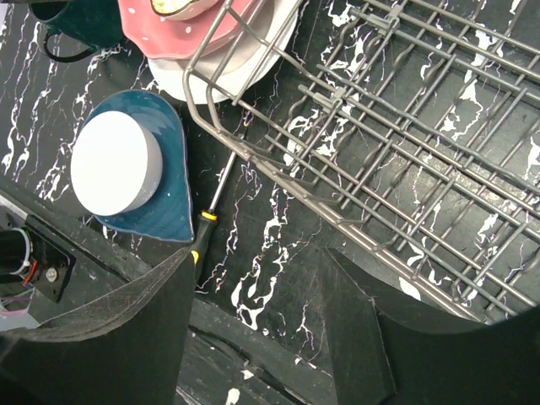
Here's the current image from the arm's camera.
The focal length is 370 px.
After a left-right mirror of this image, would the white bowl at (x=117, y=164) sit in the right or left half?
right

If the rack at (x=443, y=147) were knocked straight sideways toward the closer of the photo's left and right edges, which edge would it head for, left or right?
right

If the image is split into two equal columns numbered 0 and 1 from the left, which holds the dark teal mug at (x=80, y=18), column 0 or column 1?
column 0

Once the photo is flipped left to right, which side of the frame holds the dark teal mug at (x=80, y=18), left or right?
right

